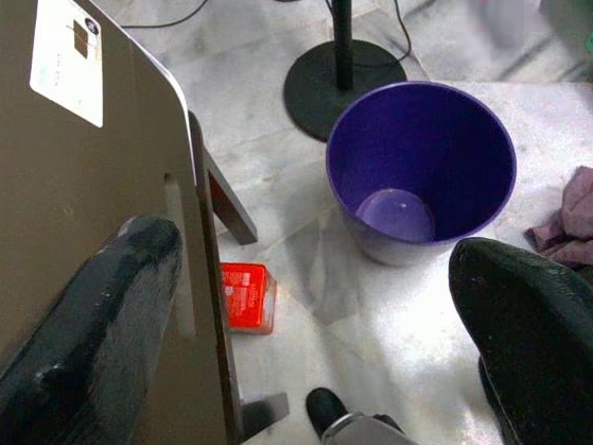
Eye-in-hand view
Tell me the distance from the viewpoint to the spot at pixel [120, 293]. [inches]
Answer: 2.6 in
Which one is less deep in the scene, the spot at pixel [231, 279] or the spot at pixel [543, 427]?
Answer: the spot at pixel [543, 427]
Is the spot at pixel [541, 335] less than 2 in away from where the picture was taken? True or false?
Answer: false
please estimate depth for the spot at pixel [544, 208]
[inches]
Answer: 33.5 in
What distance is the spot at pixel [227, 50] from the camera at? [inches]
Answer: 42.1 in
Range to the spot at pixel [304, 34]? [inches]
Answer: 42.0 in
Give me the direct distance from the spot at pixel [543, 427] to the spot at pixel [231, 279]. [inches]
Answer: 27.3 in
